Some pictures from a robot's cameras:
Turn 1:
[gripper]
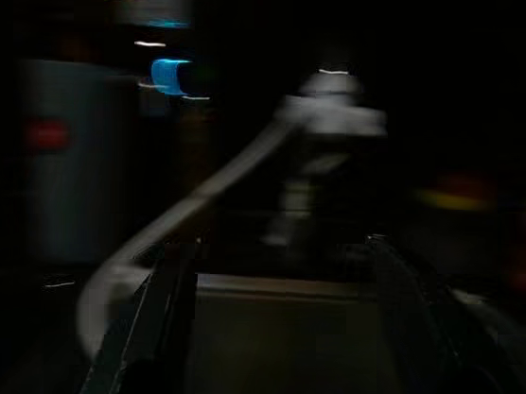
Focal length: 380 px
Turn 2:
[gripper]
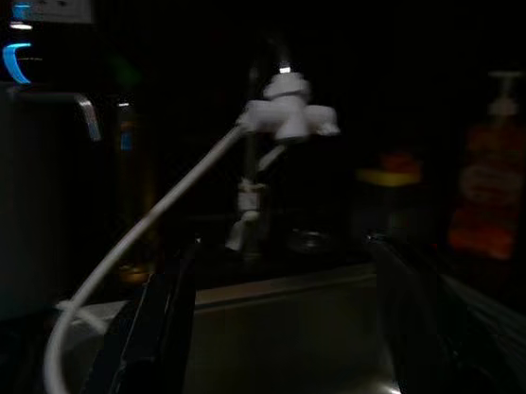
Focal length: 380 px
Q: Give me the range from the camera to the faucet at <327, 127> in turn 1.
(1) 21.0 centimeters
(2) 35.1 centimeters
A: (2)
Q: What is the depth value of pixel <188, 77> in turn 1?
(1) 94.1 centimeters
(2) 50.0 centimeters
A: (2)
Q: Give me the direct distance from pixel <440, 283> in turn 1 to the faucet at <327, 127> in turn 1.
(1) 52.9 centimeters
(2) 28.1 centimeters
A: (2)
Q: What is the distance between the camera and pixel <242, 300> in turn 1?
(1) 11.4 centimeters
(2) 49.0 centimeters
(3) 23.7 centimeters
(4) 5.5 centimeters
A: (2)
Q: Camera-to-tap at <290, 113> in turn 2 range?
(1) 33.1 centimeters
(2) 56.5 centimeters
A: (1)
